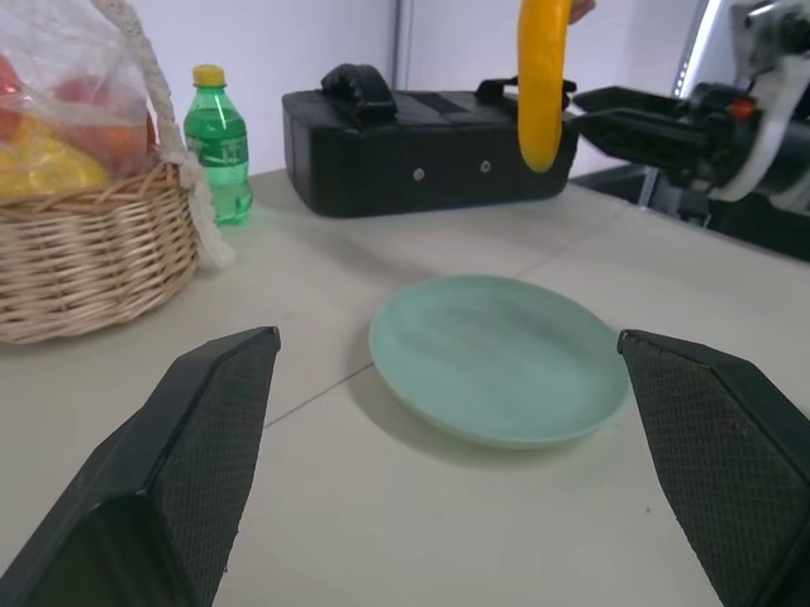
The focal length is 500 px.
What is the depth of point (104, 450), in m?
0.062
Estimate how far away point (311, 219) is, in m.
0.572
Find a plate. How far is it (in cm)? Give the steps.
Location: (499, 361)
Opposite edges: (374, 323), (623, 401)
Apparent size = sqrt((623 - 374)^2 + (401 - 323)^2) = 261 px
True size: about 18.3 cm
Depth = focal length * true size / apparent size = 500 * 18.3 / 261 = 35.1 cm
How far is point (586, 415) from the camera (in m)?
0.332
